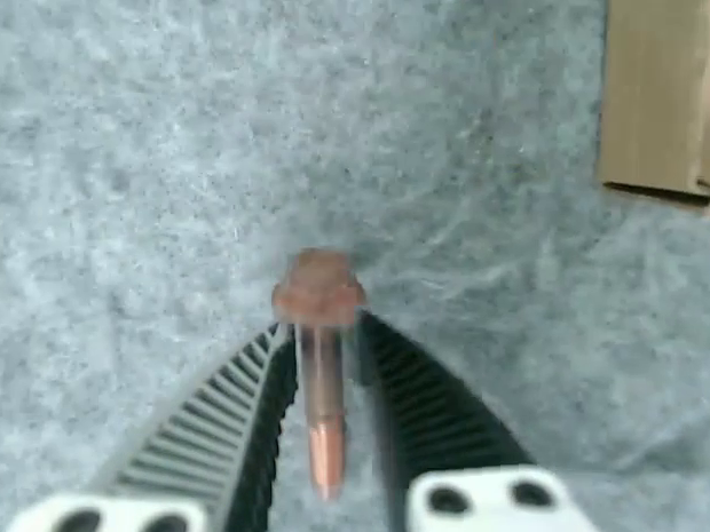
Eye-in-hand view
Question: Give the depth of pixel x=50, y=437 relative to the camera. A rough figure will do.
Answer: 146 mm

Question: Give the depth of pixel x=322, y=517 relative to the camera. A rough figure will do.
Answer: 151 mm

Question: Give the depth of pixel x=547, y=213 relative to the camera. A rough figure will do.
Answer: 136 mm

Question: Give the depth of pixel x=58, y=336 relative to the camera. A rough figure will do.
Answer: 141 mm

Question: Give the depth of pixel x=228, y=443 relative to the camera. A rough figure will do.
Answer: 85 mm

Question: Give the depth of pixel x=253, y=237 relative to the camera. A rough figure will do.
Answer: 137 mm

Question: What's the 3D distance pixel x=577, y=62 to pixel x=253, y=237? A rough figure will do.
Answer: 93 mm

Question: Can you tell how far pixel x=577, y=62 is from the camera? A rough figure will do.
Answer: 130 mm

